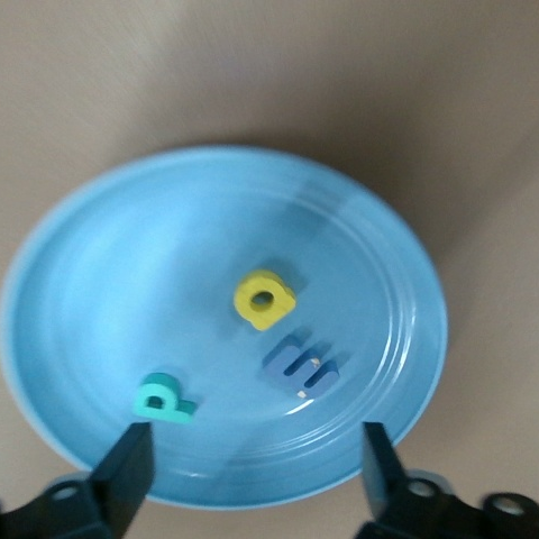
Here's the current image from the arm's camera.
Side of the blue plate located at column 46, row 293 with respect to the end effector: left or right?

left

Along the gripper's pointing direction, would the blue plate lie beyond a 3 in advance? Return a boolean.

false

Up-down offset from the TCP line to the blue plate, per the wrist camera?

up: 2.0 in

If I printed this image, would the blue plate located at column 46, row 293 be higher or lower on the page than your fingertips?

higher

